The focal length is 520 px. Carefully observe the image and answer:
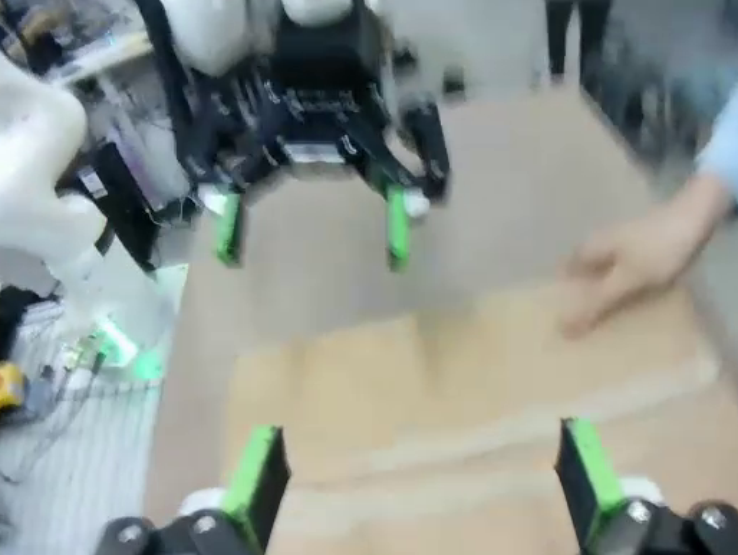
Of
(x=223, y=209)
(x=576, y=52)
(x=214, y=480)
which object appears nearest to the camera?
(x=223, y=209)

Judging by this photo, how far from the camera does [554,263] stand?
0.52 m

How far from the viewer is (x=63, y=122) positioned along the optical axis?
575 millimetres

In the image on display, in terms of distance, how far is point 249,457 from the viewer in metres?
0.12

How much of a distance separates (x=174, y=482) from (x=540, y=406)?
34.0cm

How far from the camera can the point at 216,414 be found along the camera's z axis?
0.48 m

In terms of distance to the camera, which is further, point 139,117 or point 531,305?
point 139,117

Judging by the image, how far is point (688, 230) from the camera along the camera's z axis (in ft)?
1.06

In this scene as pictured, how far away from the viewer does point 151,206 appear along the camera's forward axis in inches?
86.81

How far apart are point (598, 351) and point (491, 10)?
323.9cm

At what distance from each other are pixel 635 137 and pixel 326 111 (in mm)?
1896

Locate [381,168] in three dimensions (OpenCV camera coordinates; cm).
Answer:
(0.6, -5.9, 28.0)

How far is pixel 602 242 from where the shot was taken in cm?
35.7

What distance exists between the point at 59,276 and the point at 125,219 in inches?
55.41

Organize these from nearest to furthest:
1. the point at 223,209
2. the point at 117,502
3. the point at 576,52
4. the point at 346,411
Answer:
the point at 223,209 → the point at 346,411 → the point at 117,502 → the point at 576,52

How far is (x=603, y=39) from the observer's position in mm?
1591

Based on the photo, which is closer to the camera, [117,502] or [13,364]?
[117,502]

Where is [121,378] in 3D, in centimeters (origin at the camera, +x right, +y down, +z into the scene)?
(-37.7, 15.2, 71.6)

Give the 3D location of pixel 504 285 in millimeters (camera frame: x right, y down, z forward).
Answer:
(138, 8, 514)

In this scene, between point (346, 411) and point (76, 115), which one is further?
point (76, 115)

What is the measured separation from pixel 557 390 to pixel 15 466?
2.600 feet

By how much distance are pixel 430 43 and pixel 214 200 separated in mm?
2831

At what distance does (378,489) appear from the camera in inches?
11.70
